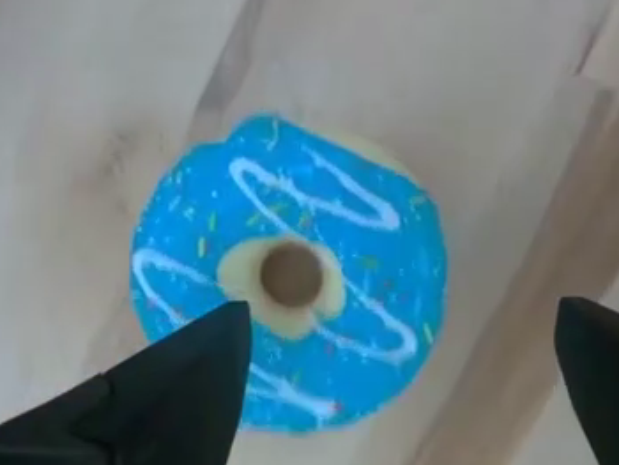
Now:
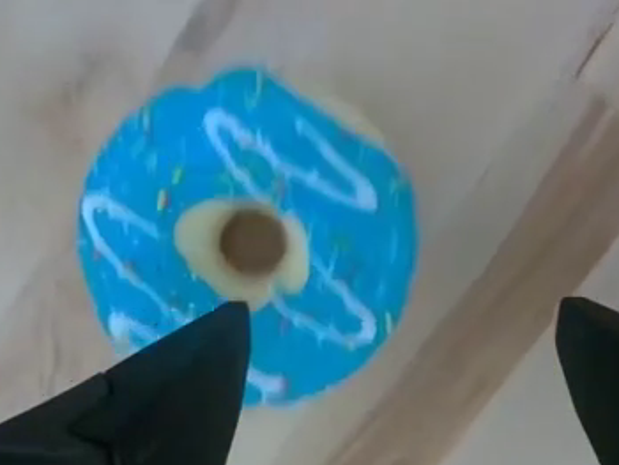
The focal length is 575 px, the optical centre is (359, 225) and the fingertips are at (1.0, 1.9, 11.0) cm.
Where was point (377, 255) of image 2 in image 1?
[408, 270]
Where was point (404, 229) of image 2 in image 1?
[432, 242]
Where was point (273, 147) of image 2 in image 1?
[295, 184]
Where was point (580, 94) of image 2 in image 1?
[585, 89]
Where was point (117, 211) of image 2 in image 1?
[163, 262]
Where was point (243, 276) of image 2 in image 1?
[286, 308]
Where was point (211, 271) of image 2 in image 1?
[255, 307]
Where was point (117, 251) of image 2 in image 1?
[168, 299]
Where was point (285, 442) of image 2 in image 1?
out of view
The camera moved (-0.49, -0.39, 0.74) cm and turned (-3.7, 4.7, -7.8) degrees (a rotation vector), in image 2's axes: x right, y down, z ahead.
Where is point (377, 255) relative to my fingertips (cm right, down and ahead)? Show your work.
Match in image 1: (408, 270)
Lens distortion: small
Without the rotation = (408, 270) rotated by (3.7, -4.7, 7.8) degrees = (357, 236)
Disparity in x = 357 - 377 = -20 px
Pixels from centre = 357 - 359 = -2 px
Depth = (focal length * move right - pixels from centre * move ahead) / disparity = (575 * (-0.49) - (-2) * 0.74) / (-20) = (-281.75 - (-1.48)) / (-20) = -280.27 / (-20) = 14.0 cm
Right of the camera = (x - centre x) * depth / focal length = (377 - 359) * 14.0 / 575 = 0.4 cm
Down from the camera = (y - centre y) * depth / focal length = (255 - 225) * 14.0 / 575 = 0.7 cm
From the fingertips = (right, down, depth) - fingertips = (0.4, 0.7, 14.0) - (1.0, 1.9, 11.0) = (-0.6, -1.2, 3.0) cm
Is that point where the fingertips would close? no
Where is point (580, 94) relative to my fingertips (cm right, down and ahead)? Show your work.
Match in image 1: (585, 89)
Lens distortion: small
Without the rotation = (585, 89) rotated by (3.7, -4.7, 7.8) degrees = (554, 82)
Disparity in x = 554 - 580 = -26 px
Pixels from centre = 554 - 359 = 195 px
Depth = (focal length * move right - pixels from centre * move ahead) / disparity = (575 * (-0.49) - 195 * 0.74) / (-26) = (-281.75 - 144.3) / (-26) = -426.05 / (-26) = 16.4 cm
Right of the camera = (x - centre x) * depth / focal length = (580 - 359) * 16.4 / 575 = 6.3 cm
Down from the camera = (y - centre y) * depth / focal length = (94 - 225) * 16.4 / 575 = -3.7 cm
From the fingertips = (right, down, depth) - fingertips = (6.3, -3.7, 16.4) - (1.0, 1.9, 11.0) = (5.3, -5.6, 5.4) cm
Is that point where the fingertips would close? no
